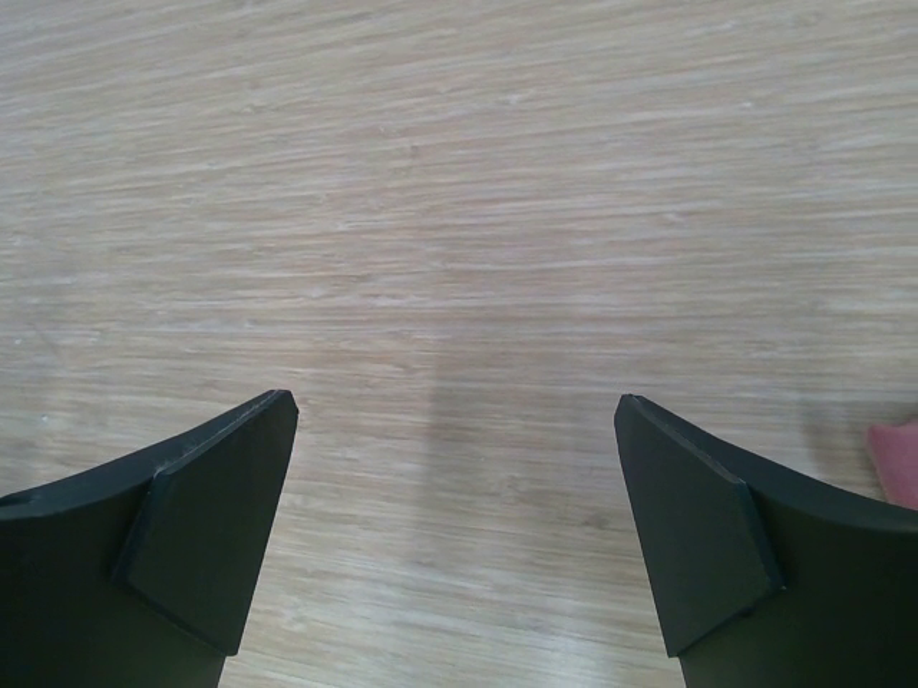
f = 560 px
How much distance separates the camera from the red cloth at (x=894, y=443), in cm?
16.9
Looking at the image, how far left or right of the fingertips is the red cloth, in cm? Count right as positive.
13.4
